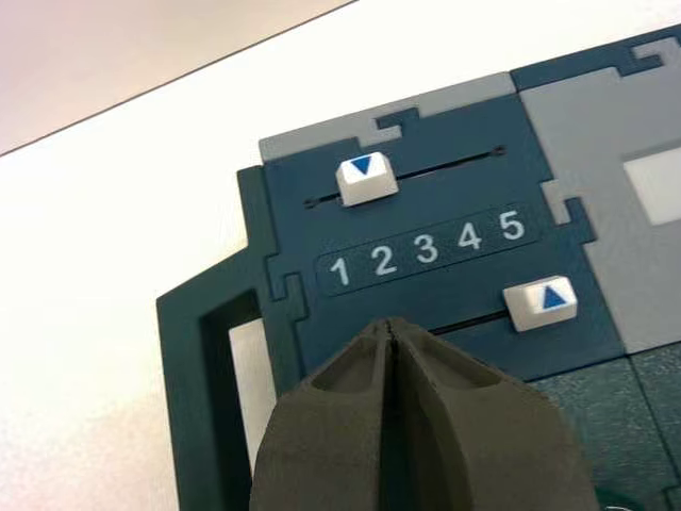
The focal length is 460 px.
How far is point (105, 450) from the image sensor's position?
0.781 ft

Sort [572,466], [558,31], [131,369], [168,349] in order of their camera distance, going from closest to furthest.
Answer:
1. [572,466]
2. [168,349]
3. [131,369]
4. [558,31]

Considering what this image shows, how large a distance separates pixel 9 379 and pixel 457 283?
251 millimetres

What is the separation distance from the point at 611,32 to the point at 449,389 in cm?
27.7

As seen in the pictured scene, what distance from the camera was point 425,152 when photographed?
6.55 inches

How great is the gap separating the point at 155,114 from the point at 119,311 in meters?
0.126

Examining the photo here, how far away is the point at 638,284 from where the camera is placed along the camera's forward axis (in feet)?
0.468

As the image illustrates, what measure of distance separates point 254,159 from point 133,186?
0.249 feet

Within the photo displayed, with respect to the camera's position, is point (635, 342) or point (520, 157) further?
point (520, 157)

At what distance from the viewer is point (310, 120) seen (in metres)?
0.278

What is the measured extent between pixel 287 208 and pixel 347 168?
0.029 metres

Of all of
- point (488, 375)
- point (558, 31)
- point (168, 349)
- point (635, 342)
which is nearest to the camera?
point (488, 375)

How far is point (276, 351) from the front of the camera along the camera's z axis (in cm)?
15.4

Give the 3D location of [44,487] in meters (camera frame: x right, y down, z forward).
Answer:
(-0.150, 0.118, 0.237)

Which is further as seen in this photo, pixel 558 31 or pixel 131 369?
pixel 558 31

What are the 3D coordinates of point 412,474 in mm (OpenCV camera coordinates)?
(21, 64, 133)

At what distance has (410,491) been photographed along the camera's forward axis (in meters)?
0.136

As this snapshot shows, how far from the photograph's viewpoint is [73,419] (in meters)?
0.245

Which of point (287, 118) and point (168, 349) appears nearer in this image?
point (168, 349)

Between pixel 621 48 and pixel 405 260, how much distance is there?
11.5cm

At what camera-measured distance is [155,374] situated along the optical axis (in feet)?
0.807

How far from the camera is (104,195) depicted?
283 mm

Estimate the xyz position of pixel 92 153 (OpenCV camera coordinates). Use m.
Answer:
(-0.156, -0.064, 0.294)
